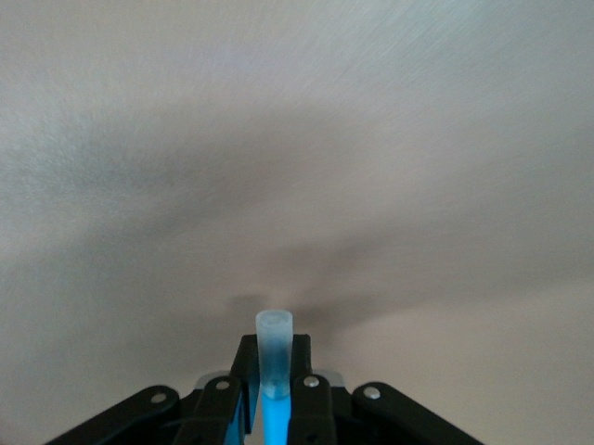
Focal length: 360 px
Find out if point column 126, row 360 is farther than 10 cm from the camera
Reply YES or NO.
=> YES
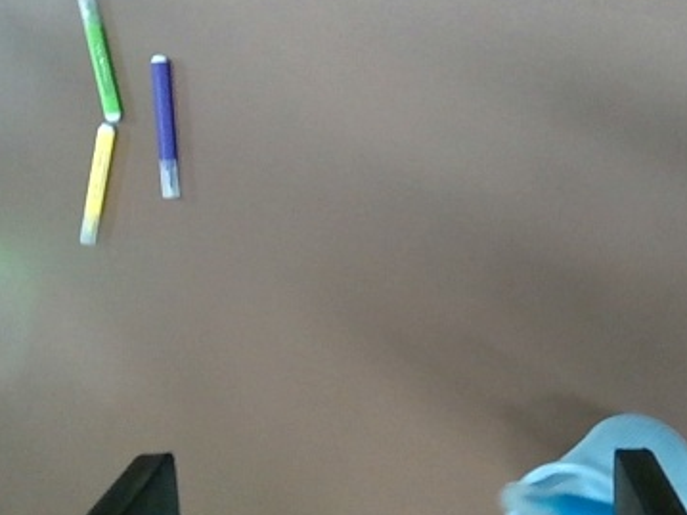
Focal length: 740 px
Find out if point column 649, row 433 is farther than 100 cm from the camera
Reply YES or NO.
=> NO
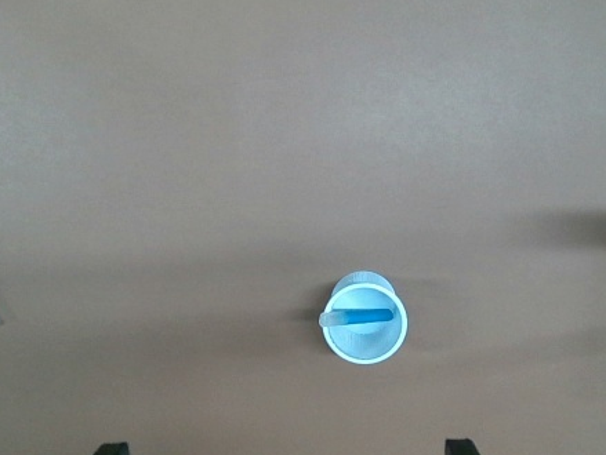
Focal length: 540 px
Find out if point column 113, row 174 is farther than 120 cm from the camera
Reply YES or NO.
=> NO
